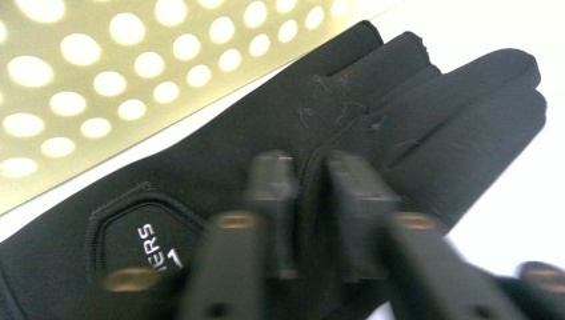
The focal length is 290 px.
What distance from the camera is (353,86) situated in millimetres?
113

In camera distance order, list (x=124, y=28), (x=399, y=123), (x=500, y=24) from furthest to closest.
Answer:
(x=500, y=24), (x=399, y=123), (x=124, y=28)

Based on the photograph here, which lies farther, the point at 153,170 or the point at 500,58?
the point at 500,58

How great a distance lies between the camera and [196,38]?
0.340ft

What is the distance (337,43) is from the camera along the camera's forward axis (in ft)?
0.413

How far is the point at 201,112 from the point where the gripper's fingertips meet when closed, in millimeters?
60

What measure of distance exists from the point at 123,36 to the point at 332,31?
0.309 ft

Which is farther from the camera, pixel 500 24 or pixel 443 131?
pixel 500 24

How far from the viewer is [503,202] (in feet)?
0.318

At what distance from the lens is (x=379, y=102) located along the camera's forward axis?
0.114 m

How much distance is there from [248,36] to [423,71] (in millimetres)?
75

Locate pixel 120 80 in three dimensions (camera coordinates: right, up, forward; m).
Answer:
(-0.056, 0.028, 0.100)

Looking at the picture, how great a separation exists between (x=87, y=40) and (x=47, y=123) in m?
0.035

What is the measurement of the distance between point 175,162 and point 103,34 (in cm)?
4.3

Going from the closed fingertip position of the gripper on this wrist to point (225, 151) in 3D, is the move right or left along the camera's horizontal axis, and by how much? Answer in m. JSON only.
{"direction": "left", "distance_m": 0.028}

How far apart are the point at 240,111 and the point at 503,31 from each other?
15.0 cm

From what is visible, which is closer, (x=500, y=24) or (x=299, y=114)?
(x=299, y=114)

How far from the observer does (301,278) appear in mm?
85

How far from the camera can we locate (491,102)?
0.111 meters

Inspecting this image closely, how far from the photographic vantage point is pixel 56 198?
123 millimetres

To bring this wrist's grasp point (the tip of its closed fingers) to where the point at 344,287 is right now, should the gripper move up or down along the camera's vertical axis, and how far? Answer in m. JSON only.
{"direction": "down", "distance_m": 0.031}

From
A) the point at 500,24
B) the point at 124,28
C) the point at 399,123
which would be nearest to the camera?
the point at 124,28

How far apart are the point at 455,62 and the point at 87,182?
18.4 centimetres

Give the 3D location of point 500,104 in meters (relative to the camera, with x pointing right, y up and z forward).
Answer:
(0.083, 0.021, 0.110)

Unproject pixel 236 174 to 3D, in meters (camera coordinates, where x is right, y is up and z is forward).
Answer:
(-0.015, -0.005, 0.099)

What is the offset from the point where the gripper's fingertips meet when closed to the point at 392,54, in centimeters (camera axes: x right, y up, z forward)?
(3.8, 5.1, 0.9)

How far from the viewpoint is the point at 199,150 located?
98 millimetres
